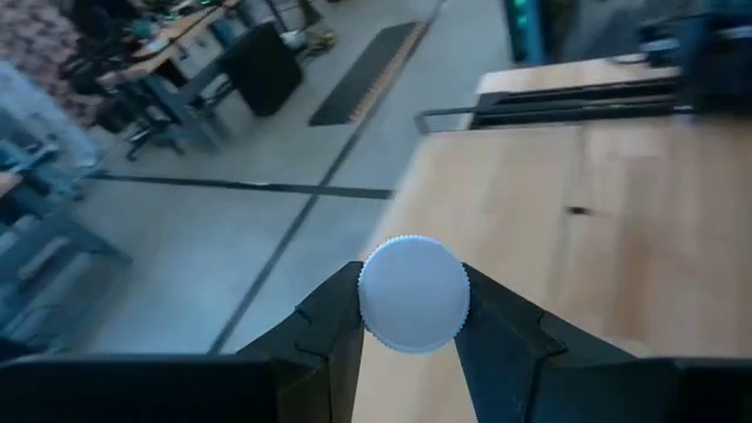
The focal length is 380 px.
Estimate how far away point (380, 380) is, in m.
0.317
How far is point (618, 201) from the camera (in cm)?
50.5
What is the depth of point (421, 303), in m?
0.086
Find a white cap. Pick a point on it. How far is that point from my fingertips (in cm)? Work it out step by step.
Where the fingertips would meet: at (413, 281), depth ≈ 11.0 cm
White cap: at (414, 283), depth ≈ 8.7 cm
Forward = object depth - fingertip depth = 8.7 - 11.0 = -2.3 cm
Right of the fingertips ≈ -0.2 cm
Down from the fingertips ≈ -0.3 cm
Total distance = √(forward² + right² + down²) = √((-2.3)² + (-0.2)² + (-0.3)²) = 2.3 cm
